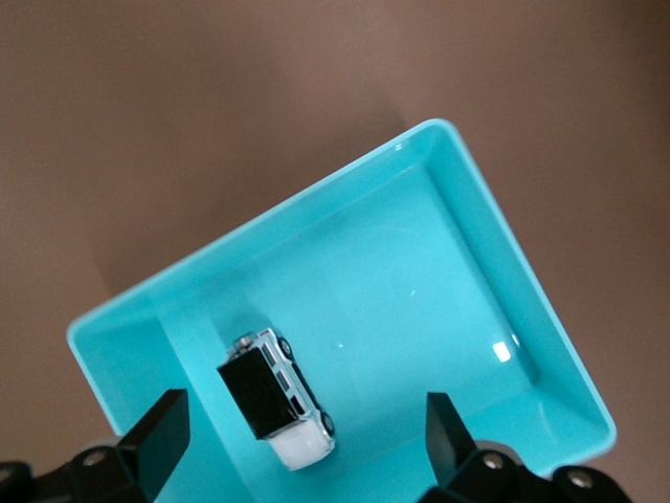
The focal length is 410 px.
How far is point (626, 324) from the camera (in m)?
0.312
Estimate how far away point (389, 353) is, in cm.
33.9
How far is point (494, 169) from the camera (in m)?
0.317
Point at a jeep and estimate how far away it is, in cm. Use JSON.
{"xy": [273, 396], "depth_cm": 30.6}
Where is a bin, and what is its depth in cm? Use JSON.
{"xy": [419, 271], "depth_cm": 33.2}
